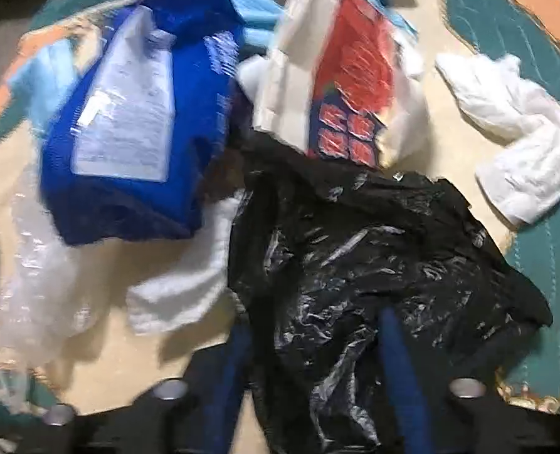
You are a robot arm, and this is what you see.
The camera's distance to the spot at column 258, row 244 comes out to 5.1 inches.
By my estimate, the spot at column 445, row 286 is 4.8 inches from the camera.
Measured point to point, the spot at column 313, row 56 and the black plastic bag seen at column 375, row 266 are 3.7 inches apart.
